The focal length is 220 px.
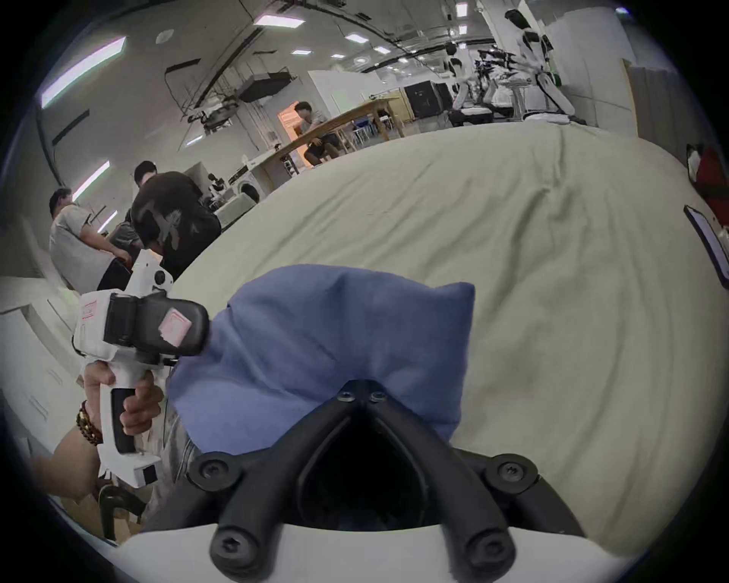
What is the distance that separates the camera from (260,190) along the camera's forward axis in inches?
93.63

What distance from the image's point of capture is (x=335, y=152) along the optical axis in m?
2.603

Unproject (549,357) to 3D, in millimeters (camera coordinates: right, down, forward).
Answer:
(102, 36, 86)

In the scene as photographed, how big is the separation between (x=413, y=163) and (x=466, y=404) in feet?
1.545

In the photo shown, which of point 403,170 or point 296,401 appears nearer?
point 296,401

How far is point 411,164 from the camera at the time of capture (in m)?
0.407

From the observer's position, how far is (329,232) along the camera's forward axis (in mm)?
303

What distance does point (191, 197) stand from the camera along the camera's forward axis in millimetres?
976

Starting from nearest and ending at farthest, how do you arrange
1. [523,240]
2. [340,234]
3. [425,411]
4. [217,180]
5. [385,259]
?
[425,411] < [523,240] < [385,259] < [340,234] < [217,180]

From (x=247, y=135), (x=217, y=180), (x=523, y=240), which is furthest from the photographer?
(x=247, y=135)

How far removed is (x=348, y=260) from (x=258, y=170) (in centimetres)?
274.3

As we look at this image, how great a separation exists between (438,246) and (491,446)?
0.160 meters

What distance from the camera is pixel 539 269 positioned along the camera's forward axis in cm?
12.5

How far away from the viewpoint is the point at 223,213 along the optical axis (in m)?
1.634

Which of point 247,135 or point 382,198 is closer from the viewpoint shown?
point 382,198

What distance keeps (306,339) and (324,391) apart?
3.0 cm

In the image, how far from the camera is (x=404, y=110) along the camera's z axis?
5475mm

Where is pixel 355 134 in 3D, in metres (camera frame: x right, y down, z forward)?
(-0.276, -4.644, 5.289)

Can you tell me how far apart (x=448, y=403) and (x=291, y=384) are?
8.3cm

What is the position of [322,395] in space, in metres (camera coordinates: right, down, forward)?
(-0.022, 0.055, 0.105)

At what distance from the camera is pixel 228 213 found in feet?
5.507

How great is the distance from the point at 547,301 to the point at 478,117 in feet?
12.121

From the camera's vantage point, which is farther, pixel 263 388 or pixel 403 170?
pixel 403 170
